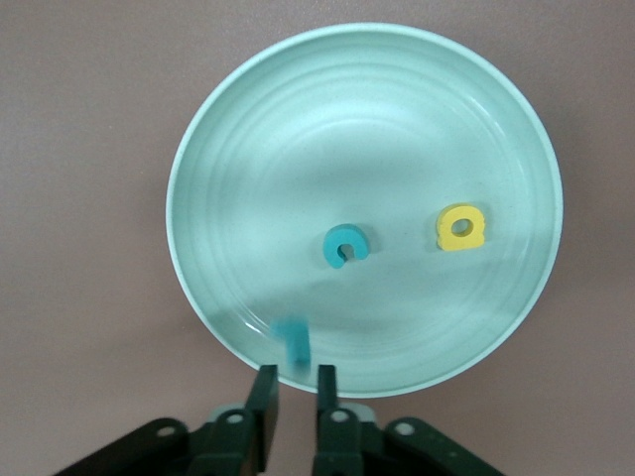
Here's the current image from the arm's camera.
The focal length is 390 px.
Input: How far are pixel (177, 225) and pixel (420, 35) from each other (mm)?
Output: 145 mm.
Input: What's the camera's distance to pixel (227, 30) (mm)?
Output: 187 mm.
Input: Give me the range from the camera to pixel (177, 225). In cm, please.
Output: 19.7 cm.
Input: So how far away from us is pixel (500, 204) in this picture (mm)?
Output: 200 mm.
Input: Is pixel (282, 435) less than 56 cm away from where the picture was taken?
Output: Yep.
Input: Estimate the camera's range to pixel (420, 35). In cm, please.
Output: 16.2 cm.
